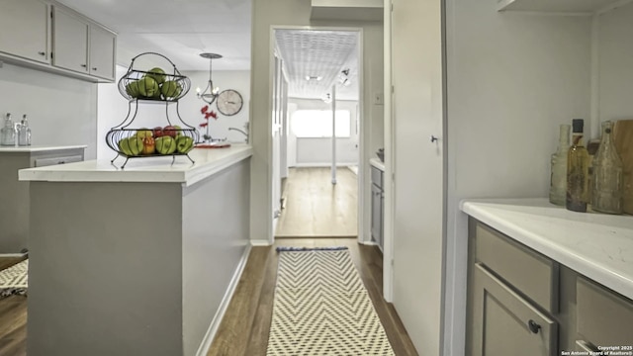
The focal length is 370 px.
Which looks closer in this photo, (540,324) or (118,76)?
(540,324)

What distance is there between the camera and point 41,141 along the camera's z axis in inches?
161

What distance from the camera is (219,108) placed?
7922 mm

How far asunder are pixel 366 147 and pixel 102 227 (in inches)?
105

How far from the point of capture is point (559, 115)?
1341mm

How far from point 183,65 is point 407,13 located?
642cm

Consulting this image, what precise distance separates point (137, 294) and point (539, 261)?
1.33 meters

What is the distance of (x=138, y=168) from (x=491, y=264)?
1286 mm

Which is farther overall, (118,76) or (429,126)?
(118,76)

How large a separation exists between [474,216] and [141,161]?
4.48ft

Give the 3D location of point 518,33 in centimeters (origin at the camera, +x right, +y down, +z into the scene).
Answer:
(71, -51, 132)

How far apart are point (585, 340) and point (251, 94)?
10.5 ft

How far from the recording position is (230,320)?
2.10 metres

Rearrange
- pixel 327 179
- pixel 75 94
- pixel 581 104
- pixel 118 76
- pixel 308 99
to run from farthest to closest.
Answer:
pixel 308 99 → pixel 327 179 → pixel 118 76 → pixel 75 94 → pixel 581 104

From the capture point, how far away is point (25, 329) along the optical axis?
1.95 meters

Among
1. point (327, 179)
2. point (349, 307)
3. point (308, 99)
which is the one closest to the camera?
point (349, 307)

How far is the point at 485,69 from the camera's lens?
1315mm

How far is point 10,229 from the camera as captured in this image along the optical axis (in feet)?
10.4

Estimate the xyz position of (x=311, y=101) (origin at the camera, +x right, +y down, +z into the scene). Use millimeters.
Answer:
(-178, -2510, 12250)

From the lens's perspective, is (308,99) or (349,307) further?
(308,99)

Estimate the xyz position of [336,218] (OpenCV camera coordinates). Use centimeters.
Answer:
(26, 52, 489)

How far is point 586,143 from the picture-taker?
54.2 inches

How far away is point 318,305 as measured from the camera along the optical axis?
232 centimetres
